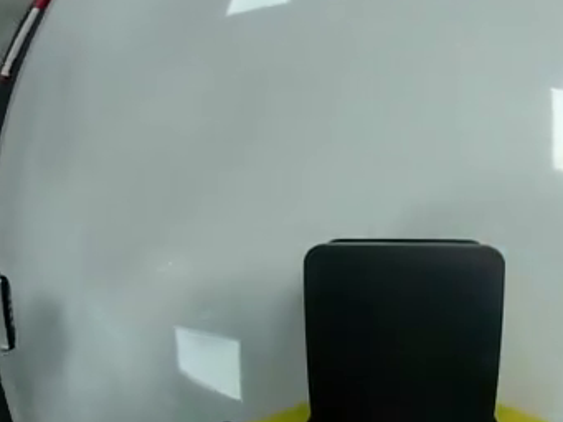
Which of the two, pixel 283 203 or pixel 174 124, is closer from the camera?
pixel 283 203

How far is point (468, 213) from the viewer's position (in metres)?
0.11

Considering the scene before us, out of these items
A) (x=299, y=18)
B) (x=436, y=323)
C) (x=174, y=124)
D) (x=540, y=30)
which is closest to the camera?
(x=436, y=323)

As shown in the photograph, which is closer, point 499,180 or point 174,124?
point 499,180

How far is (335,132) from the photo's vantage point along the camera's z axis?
135 mm

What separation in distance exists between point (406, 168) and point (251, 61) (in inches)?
3.54

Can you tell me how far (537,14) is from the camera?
0.11 m

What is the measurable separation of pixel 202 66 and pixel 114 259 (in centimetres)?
11.0

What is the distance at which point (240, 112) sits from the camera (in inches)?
6.07

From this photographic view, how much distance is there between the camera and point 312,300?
0.09 meters

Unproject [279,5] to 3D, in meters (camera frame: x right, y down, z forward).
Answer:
(-0.009, -0.104, 0.155)

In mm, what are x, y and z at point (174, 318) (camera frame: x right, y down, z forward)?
(-55, 49, 160)

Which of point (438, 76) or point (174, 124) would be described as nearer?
point (438, 76)

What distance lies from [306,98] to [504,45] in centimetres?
8.6

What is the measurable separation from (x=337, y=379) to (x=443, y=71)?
118 millimetres

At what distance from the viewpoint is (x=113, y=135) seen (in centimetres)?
19.2

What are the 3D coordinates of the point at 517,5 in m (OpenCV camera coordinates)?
(0.092, -0.100, 0.110)

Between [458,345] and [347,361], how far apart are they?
28mm

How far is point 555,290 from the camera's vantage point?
95 millimetres

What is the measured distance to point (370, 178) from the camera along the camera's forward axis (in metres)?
0.13

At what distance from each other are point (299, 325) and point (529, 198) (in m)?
0.10

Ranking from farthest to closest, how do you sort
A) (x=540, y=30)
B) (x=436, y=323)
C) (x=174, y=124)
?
(x=174, y=124) > (x=540, y=30) > (x=436, y=323)

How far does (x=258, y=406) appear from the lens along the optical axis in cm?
13.9
